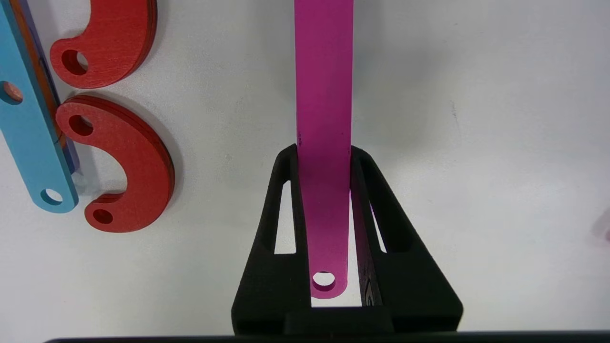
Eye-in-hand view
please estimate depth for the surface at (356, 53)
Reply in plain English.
The surface at (356, 53) has a depth from the camera of 4.9 in.

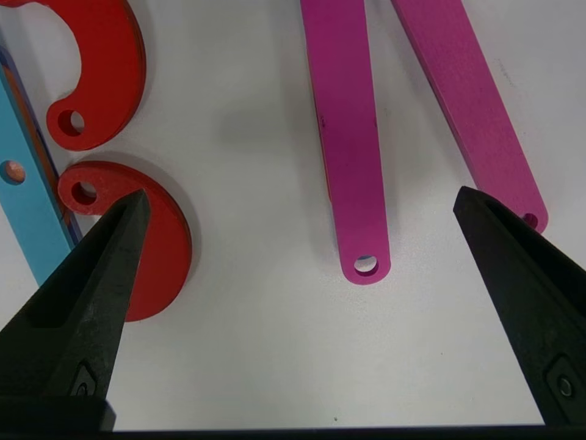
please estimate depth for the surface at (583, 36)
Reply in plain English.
The surface at (583, 36) has a depth from the camera of 5.5 in.

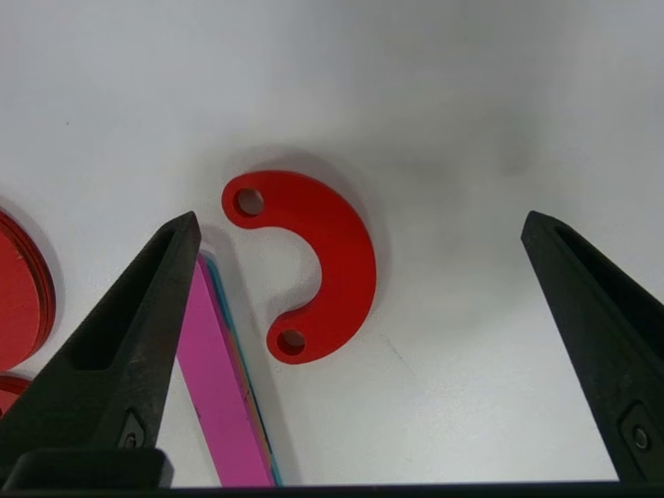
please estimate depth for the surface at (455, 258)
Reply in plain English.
The surface at (455, 258) has a depth from the camera of 5.8 in.

